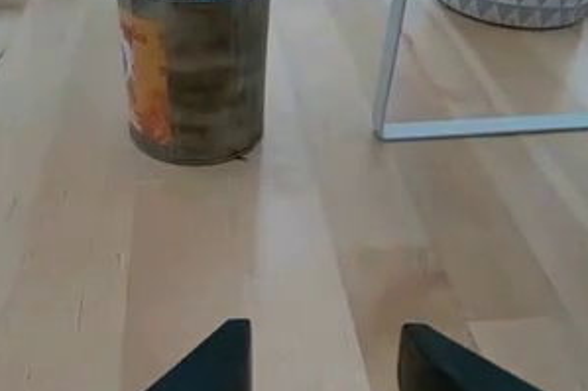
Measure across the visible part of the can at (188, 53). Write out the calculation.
Actual size ≈ 6.9 cm
Edges: (122, 53), (264, 53)
Size in pixels = 264 − 122 = 142 px
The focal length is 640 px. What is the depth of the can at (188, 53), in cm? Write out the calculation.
Depth = focal length × actual size ÷ size in pixels = 640 × 6.9 ÷ 142 = 31.1 cm
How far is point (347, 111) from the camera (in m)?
0.389
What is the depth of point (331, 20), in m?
0.491
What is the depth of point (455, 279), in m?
0.283
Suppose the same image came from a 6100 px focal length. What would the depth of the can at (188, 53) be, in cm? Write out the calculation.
Depth = focal length × actual size ÷ size in pixels = 6100 × 6.9 ÷ 142 = 296.4 cm
